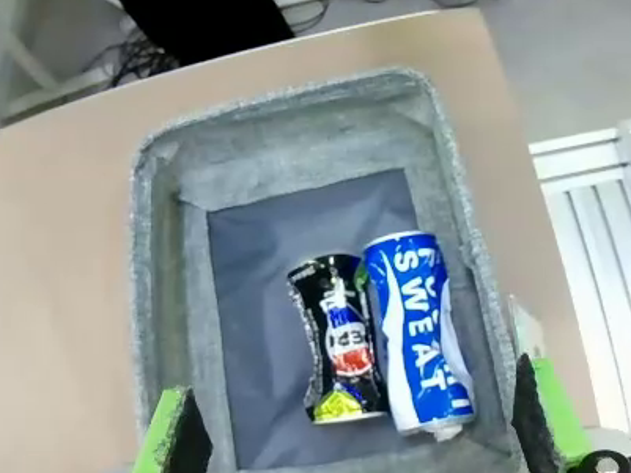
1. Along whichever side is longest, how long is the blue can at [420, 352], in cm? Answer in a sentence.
Physically, the blue can at [420, 352] is about 13.2 centimetres in length.
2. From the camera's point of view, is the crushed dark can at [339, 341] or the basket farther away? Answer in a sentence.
Of the two, the basket and the crushed dark can at [339, 341], the farther is the basket.
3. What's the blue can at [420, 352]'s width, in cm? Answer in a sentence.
A gripper closing on the blue can at [420, 352] needs an opening of about 4.4 centimetres.
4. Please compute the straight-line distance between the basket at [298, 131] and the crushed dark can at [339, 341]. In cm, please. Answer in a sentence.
The actual distance between the basket and the crushed dark can at [339, 341] is close to 16.8 centimetres.
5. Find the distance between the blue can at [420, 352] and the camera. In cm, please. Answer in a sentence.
The depth at the blue can at [420, 352] is 33.9 centimetres.
